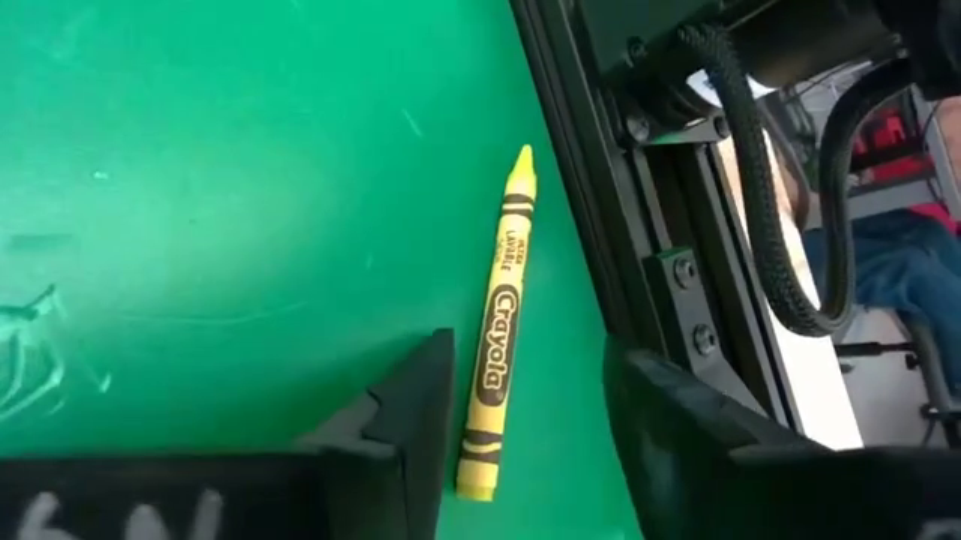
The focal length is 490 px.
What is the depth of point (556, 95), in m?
0.16
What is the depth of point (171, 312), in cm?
9.1
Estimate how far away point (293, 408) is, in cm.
9.9
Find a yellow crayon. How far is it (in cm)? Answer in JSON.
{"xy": [496, 354], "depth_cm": 12.5}
